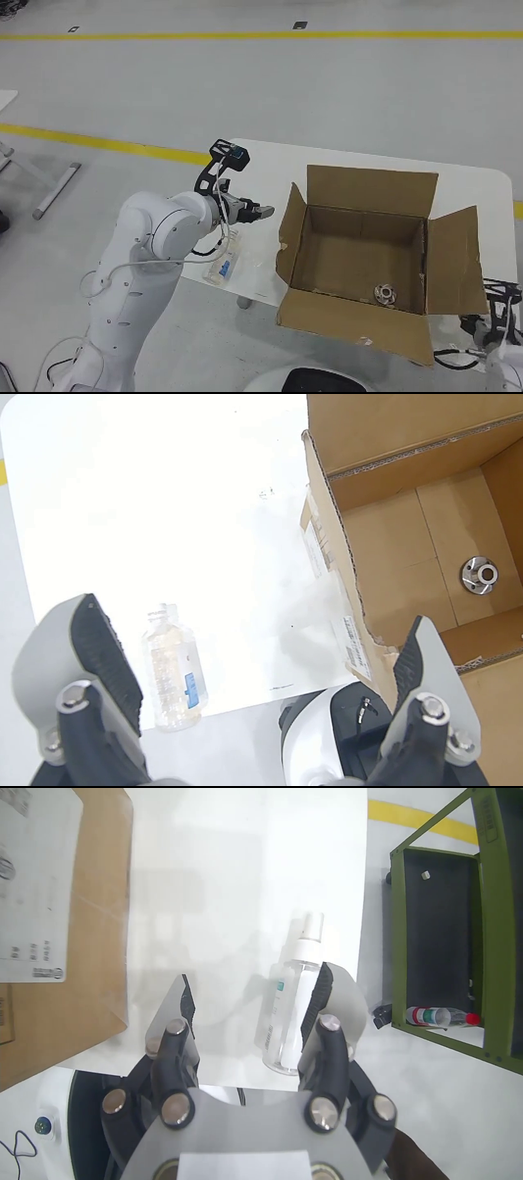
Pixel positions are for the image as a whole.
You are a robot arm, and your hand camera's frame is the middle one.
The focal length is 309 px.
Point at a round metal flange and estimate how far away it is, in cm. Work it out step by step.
Location: (479, 574)
Endpoints: (465, 563), (492, 589)
Apparent size = √((492 − 465)² + (589 − 563)²) = 37 px
Actual size ≈ 5.5 cm
Distance = focal length × actual size ÷ apparent size = 309 × 5.5 ÷ 37 = 45.9 cm
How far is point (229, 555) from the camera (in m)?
0.479
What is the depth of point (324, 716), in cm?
76.5
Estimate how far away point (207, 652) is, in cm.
48.0
